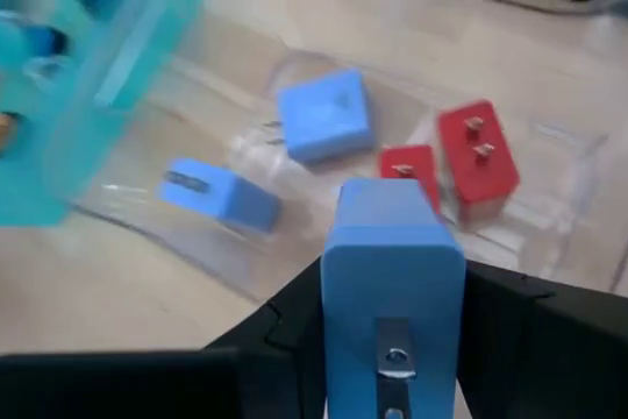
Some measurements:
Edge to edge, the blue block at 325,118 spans 5.5cm.
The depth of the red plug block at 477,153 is 17.4cm.
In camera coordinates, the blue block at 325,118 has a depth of 23.4cm.
